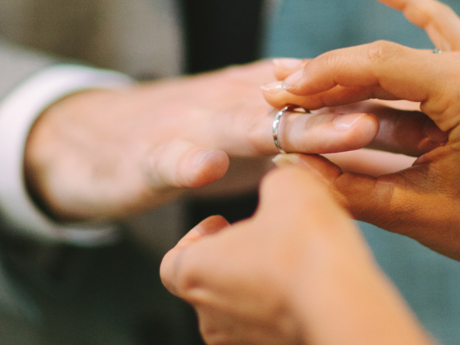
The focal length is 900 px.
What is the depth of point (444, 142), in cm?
32.5
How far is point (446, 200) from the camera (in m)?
0.329
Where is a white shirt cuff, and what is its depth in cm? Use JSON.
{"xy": [13, 153], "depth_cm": 47.5}
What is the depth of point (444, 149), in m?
0.324
